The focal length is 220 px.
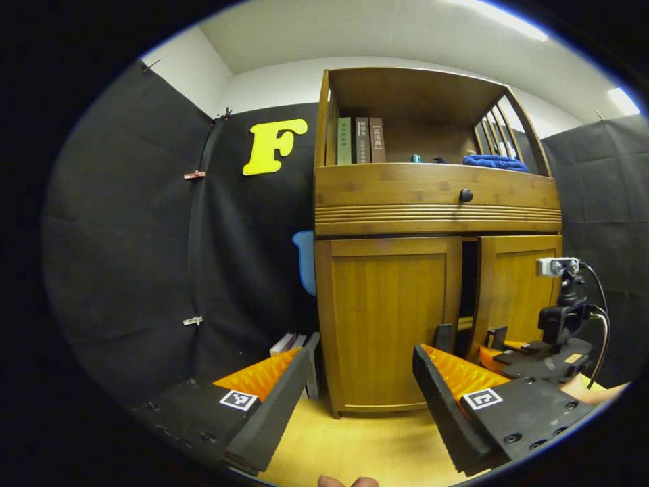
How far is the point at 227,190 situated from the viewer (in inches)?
34.59

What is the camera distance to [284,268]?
2.809 ft

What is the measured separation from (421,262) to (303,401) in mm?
662

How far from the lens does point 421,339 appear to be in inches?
14.54

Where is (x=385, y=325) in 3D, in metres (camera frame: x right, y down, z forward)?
(0.114, 0.185, 0.386)

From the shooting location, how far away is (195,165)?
2.774ft

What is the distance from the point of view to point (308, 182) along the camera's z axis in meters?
0.841

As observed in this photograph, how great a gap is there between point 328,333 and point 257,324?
0.602 metres

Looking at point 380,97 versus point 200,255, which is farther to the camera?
point 200,255

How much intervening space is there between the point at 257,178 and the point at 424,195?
733 millimetres

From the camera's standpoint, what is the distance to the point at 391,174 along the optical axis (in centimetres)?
37.6

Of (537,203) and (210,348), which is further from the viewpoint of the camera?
(210,348)

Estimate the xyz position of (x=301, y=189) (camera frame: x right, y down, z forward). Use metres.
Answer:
(-0.096, -0.244, 0.844)

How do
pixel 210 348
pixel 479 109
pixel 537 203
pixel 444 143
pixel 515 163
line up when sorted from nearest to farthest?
pixel 537 203 < pixel 515 163 < pixel 479 109 < pixel 444 143 < pixel 210 348

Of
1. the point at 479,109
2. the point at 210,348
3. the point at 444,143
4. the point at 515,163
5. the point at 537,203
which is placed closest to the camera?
the point at 537,203

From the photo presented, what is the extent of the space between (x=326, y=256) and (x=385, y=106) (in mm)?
687

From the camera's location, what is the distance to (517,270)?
30.8cm

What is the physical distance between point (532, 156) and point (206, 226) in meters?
1.779

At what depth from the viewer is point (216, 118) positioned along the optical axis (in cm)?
90.0

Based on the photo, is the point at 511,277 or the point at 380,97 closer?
the point at 511,277

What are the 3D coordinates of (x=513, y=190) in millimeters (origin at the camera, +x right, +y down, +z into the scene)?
(380, -130, 305)

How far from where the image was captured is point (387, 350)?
1.265 feet

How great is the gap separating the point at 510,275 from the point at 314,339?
0.592 m
